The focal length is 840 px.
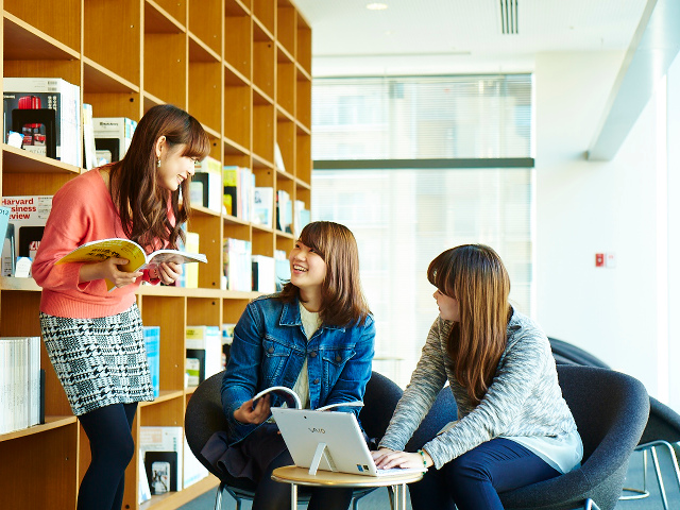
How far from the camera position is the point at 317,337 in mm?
2594

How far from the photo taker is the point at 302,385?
2613 millimetres

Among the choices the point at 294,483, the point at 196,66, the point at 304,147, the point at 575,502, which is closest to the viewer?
the point at 294,483

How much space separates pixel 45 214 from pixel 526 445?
1812mm

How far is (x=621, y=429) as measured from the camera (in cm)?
245

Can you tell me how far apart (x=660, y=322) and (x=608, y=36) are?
8.35 ft

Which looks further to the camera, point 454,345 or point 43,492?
point 43,492

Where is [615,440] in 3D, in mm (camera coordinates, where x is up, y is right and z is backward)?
(-531, 790, -2410)

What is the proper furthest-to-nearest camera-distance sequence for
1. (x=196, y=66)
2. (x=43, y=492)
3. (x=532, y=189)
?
1. (x=532, y=189)
2. (x=196, y=66)
3. (x=43, y=492)

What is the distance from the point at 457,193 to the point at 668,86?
94.4 inches

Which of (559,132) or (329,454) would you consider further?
(559,132)

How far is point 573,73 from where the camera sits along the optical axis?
7.77 meters

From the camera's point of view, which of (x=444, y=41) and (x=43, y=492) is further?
(x=444, y=41)

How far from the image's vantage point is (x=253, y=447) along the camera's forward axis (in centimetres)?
254

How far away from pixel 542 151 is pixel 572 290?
1317 millimetres

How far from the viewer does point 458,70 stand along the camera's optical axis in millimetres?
8344

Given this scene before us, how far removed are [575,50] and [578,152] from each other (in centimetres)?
93

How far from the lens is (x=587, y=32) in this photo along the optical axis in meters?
7.10

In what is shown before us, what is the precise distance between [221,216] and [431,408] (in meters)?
2.17

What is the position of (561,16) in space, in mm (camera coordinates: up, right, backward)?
(1884, 1749, -6641)

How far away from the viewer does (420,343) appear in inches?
334

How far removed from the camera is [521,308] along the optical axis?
320 inches

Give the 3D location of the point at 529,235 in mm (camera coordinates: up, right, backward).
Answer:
(192, 1850, -8203)
